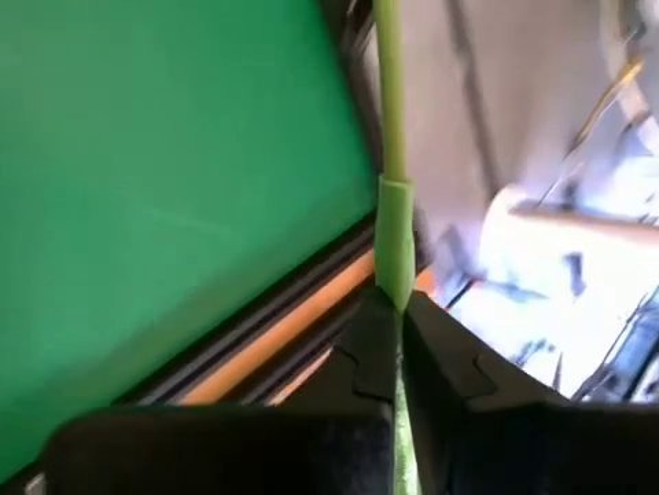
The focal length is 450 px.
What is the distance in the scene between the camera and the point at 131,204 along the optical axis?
0.947ft

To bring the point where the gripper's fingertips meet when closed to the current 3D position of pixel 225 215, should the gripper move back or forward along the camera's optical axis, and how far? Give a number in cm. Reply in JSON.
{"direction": "forward", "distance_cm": 21.9}

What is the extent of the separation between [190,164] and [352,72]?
6.06 inches

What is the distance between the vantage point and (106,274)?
0.29m

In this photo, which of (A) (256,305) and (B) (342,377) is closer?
(B) (342,377)

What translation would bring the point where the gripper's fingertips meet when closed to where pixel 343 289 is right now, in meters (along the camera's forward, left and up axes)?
(0.283, 0.003, -0.019)

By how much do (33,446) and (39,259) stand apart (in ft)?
0.37

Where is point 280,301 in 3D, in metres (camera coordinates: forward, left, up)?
(0.357, 0.038, -0.043)

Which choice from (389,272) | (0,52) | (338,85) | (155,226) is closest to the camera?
(389,272)

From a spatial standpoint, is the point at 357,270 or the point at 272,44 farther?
the point at 357,270

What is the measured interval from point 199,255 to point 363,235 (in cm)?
14.6

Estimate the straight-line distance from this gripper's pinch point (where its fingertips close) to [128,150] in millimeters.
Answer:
238

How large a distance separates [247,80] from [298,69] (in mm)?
45

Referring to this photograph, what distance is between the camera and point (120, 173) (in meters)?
0.28

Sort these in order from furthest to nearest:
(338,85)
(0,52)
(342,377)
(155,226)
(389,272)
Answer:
1. (338,85)
2. (155,226)
3. (0,52)
4. (389,272)
5. (342,377)

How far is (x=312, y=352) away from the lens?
373mm

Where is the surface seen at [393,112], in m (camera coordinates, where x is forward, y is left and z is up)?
(0.103, -0.015, 0.032)

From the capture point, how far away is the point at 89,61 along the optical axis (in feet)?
0.87

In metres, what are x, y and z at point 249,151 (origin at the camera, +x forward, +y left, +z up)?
(0.331, 0.059, 0.070)

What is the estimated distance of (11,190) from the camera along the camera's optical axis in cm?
25.2

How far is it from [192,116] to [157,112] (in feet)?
0.07

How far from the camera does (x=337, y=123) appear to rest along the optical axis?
375 mm

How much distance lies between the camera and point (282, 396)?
36.0 centimetres

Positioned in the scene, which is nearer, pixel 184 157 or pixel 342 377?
pixel 342 377

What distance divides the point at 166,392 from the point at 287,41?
269 mm

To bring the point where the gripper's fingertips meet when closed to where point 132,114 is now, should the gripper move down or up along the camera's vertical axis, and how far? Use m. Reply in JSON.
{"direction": "up", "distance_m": 0.100}

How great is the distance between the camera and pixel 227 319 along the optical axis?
340 mm
